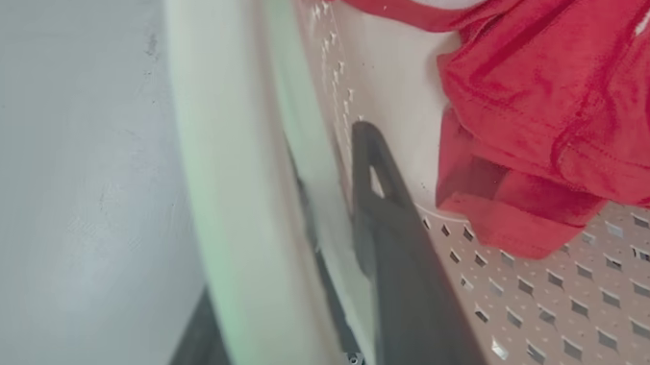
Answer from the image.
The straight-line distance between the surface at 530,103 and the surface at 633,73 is 0.05m.
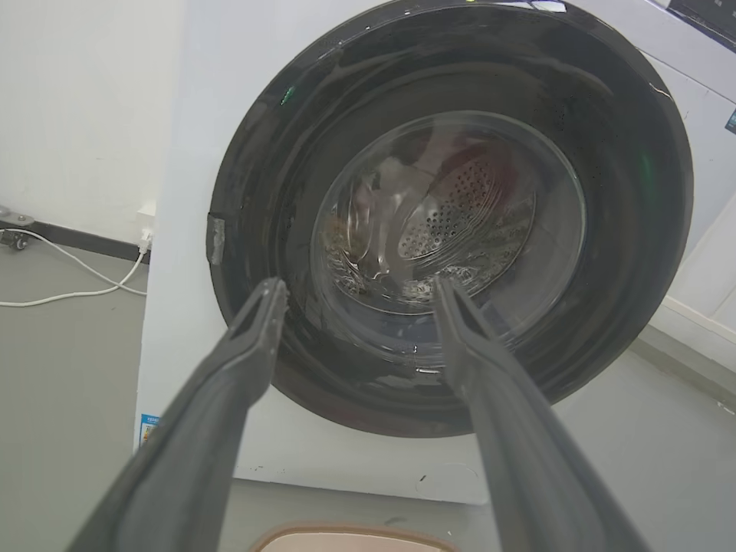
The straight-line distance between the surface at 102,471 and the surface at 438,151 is 0.67m.
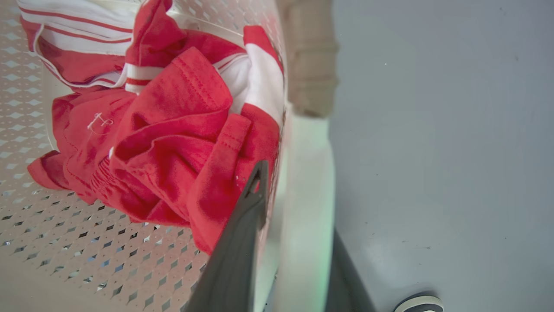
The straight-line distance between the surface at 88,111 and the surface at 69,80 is 0.04m.
